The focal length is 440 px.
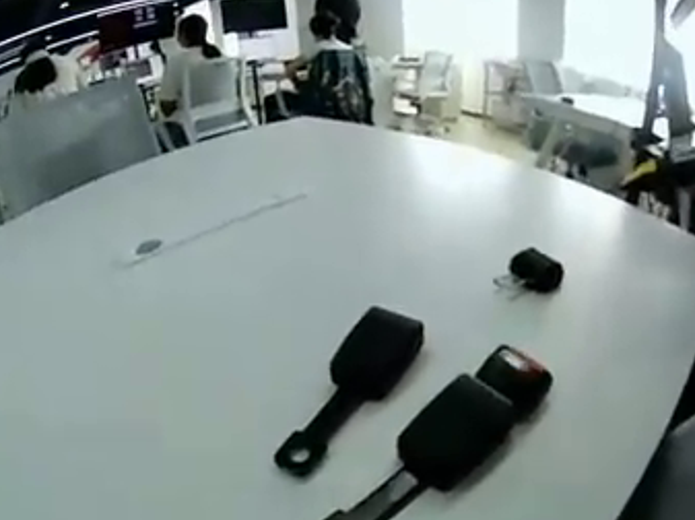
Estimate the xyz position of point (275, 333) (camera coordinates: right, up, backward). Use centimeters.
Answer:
(-6.5, -6.5, -38.6)

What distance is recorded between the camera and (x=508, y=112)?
13.100ft

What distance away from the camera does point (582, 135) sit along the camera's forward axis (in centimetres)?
211.4

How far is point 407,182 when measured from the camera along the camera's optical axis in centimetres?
70.6

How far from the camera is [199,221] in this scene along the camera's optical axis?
24.53 inches

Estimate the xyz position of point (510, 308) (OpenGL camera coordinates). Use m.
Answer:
(0.159, -0.042, -0.405)

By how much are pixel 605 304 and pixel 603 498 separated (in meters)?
0.239

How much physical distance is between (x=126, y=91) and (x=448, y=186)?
92.4 cm

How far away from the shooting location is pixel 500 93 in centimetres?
399.8

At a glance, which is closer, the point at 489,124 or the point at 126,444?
the point at 126,444

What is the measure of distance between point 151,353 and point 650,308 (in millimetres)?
522

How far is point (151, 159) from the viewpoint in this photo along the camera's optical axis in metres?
1.015

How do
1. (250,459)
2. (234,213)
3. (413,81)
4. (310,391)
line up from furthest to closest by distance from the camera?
(413,81), (234,213), (310,391), (250,459)

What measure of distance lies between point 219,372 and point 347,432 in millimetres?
125

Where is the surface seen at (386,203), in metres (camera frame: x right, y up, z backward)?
(0.057, 0.083, -0.634)

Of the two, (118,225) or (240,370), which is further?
(118,225)

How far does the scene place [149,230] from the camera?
0.619m

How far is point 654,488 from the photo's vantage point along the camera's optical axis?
23.1 centimetres

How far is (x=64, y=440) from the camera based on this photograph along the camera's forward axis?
0.915ft

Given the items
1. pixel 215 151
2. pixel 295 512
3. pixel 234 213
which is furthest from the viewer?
pixel 215 151

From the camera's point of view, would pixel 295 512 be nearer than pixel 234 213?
Yes

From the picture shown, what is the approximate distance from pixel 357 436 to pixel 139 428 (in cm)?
17.0

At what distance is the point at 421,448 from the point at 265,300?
0.783ft
